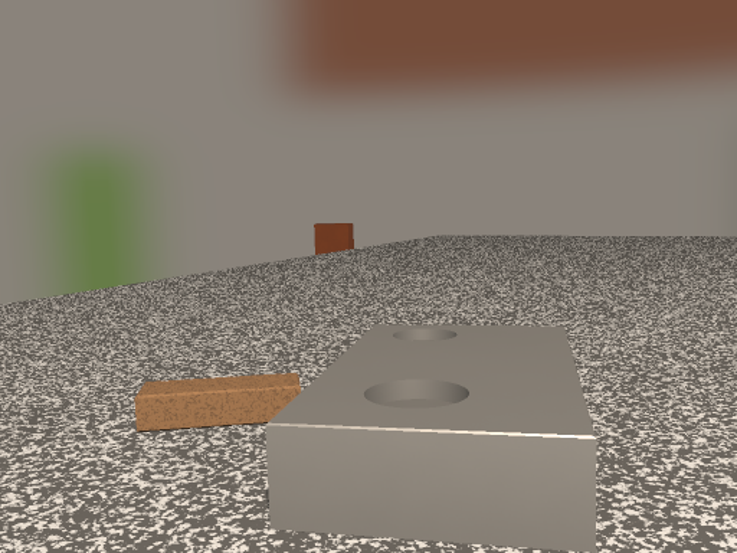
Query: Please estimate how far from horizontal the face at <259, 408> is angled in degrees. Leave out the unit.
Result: 90
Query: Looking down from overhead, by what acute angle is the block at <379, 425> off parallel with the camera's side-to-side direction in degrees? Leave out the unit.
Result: 78
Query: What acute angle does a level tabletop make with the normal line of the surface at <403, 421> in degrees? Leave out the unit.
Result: 89
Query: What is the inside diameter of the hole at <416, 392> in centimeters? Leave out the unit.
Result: 3
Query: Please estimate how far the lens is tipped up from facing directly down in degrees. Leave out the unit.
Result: 83
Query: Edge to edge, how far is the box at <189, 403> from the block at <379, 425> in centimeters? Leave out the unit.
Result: 2
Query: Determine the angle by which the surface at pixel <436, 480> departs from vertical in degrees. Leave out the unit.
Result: 0
